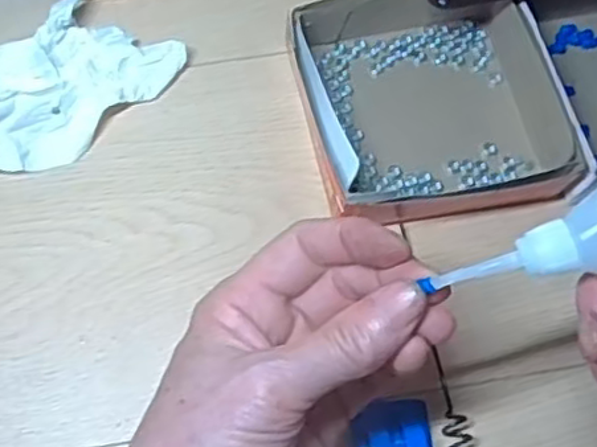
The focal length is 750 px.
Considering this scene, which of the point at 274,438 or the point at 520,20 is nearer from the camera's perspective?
the point at 274,438

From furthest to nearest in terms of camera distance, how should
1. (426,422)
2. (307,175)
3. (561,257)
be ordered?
1. (307,175)
2. (426,422)
3. (561,257)

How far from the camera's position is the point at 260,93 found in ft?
1.34

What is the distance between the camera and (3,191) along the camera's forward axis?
0.37 meters

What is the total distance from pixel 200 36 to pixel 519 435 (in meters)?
0.26

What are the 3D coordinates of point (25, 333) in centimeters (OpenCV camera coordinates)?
(-12.9, 5.3, 34.4)

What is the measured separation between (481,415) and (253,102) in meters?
0.19

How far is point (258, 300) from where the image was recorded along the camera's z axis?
0.29m

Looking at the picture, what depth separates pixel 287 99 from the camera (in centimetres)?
40.8

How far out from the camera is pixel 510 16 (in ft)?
1.31

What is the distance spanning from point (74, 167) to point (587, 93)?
0.28 metres

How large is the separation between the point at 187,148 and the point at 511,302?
0.578 ft

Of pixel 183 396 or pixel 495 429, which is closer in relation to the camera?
pixel 183 396

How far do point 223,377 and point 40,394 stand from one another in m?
0.12

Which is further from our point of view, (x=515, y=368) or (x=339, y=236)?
(x=515, y=368)

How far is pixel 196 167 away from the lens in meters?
0.39

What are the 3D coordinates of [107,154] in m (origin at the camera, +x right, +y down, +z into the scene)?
(-0.101, -0.037, 0.385)

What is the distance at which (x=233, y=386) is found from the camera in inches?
10.17

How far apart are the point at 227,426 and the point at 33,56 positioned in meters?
0.23

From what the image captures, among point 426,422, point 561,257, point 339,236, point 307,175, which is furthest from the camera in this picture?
point 307,175

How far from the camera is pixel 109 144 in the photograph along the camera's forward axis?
0.39 metres

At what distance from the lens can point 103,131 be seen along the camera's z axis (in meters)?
0.39

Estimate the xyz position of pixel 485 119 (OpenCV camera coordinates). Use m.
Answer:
(0.099, -0.056, 0.413)
